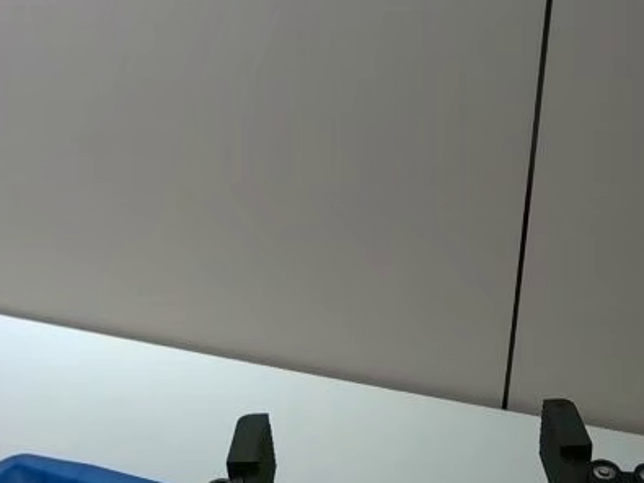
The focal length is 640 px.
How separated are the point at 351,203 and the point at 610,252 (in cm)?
21.7

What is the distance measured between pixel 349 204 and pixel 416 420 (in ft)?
0.640

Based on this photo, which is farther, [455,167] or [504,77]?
[455,167]

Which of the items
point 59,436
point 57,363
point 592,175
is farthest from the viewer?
point 57,363

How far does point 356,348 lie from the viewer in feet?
1.991

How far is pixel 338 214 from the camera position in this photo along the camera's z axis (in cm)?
56.7

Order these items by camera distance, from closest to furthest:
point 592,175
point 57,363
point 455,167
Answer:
point 592,175 < point 455,167 < point 57,363

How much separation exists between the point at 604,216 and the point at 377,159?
0.611 feet

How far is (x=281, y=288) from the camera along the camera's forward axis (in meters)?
0.618

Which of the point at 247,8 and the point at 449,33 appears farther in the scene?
the point at 247,8

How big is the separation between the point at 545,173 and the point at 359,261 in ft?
0.592

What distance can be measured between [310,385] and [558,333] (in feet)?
0.763

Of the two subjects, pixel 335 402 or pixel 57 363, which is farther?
pixel 57 363

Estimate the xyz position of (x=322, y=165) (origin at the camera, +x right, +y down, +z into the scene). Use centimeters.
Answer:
(0.1, -6.5, 55.6)

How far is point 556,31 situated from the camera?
44.6 centimetres

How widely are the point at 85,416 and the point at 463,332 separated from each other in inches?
13.49

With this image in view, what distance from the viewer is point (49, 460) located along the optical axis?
1.370 feet

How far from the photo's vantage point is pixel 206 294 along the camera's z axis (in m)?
0.658

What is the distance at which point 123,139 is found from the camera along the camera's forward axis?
632 millimetres

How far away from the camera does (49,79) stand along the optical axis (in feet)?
2.099

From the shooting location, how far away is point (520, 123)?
0.477 meters

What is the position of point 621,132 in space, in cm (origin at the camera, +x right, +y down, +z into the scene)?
(21.8, -7.9, 44.9)

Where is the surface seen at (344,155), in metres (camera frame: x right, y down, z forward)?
(0.020, -0.072, 0.545)
